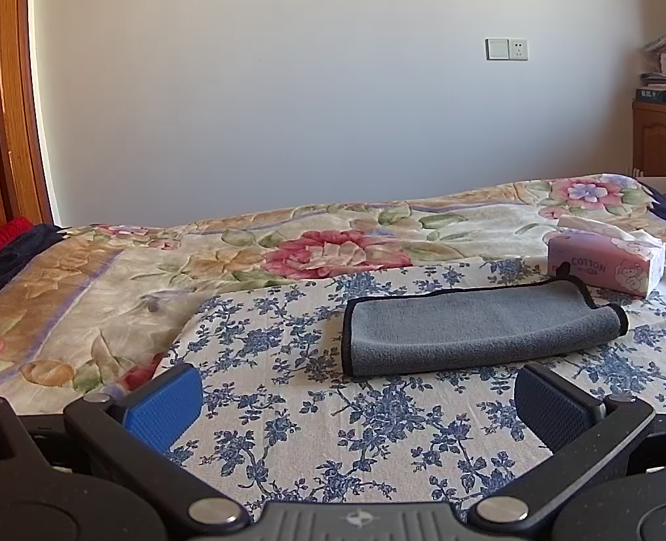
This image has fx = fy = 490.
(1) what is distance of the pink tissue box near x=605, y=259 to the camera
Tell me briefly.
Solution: Estimated at 0.554 m.
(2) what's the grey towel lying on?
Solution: It's lying on the white cloth with the blue flower print.
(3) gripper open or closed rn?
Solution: Open
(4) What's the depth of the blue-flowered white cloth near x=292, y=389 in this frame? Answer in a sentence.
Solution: Its depth is about 0.444 m.
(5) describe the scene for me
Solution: A gripper with blue pads faces a bed-like surface covered in floral fabric. A folded grey cloth with dark edging lies in front of it, with a pink tissue pack off to the right. Behind is a plain pale wall with a switch and socket.
